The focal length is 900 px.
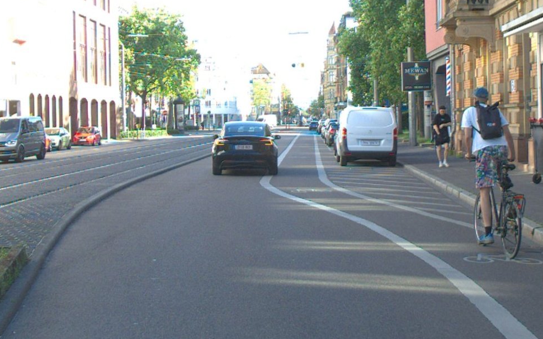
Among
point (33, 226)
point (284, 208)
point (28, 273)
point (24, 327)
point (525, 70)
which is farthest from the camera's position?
point (525, 70)

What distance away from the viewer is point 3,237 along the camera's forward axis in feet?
38.3

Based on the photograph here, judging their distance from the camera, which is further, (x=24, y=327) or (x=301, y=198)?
(x=301, y=198)

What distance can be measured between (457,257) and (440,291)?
7.76ft

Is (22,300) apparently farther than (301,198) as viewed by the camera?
No

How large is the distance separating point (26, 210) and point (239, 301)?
843cm

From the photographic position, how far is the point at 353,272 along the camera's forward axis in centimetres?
949

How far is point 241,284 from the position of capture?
8.75 meters

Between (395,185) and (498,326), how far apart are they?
49.8 feet

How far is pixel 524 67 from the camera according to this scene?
24084 millimetres

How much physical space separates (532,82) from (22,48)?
4440cm

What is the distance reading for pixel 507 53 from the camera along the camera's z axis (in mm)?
26439

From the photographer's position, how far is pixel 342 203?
58.0 ft

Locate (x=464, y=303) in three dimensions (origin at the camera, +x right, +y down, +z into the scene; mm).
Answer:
(1686, 1116, 7940)

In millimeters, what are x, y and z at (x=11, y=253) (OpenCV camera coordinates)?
(-2668, 814, 9388)

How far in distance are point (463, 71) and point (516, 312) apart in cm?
2715

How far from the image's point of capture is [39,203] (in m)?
17.0

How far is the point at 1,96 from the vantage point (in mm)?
56420

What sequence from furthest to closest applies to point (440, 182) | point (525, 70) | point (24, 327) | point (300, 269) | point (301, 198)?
point (525, 70)
point (440, 182)
point (301, 198)
point (300, 269)
point (24, 327)

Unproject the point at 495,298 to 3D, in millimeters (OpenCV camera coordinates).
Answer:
(2018, 1105, 8172)

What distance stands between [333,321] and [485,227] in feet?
17.5

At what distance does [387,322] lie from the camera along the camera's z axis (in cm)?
717

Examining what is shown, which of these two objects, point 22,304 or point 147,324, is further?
point 22,304
